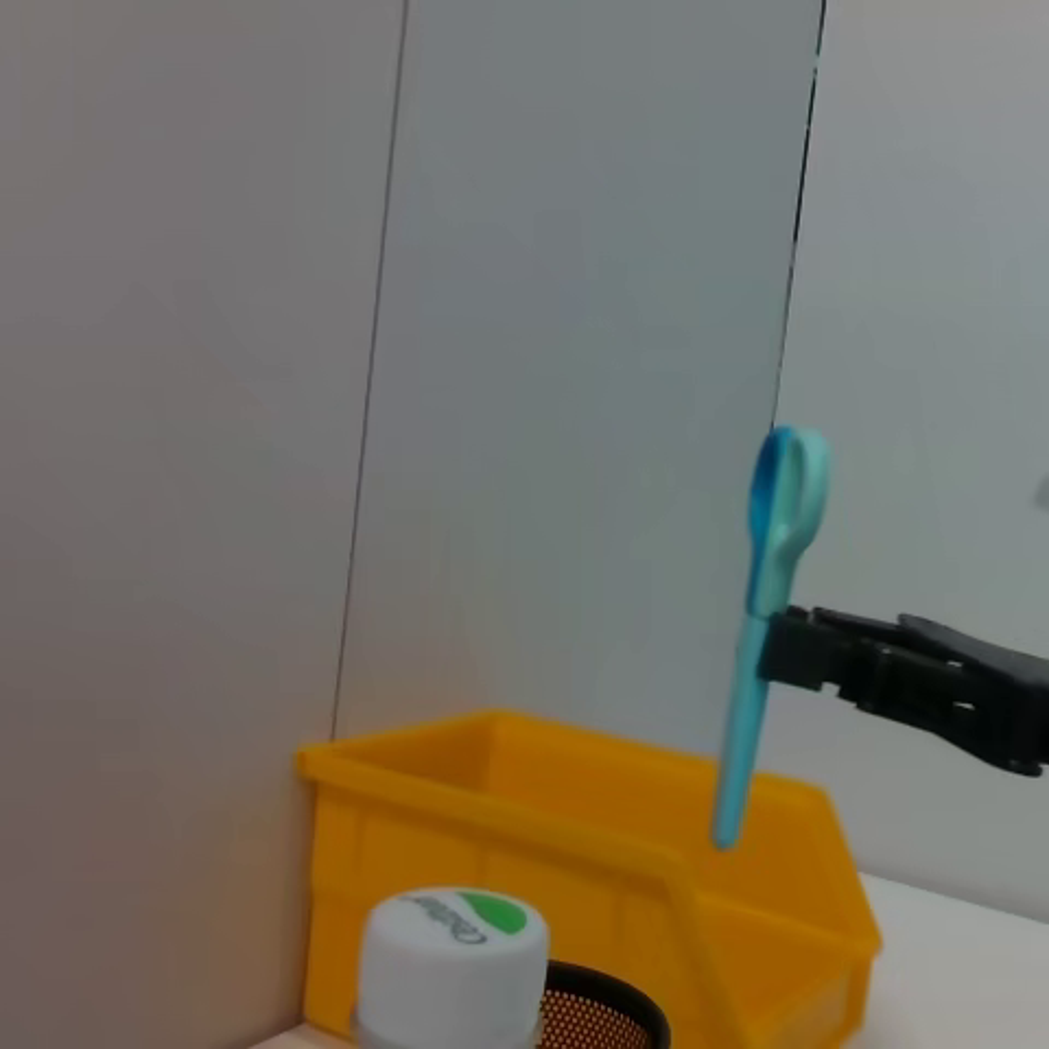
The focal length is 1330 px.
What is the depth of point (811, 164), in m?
0.892
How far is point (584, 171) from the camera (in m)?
0.676
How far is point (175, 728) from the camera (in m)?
0.492
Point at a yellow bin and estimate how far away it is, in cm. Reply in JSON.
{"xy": [750, 940], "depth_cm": 59.1}
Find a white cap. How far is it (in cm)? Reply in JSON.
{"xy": [453, 960], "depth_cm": 21.4}
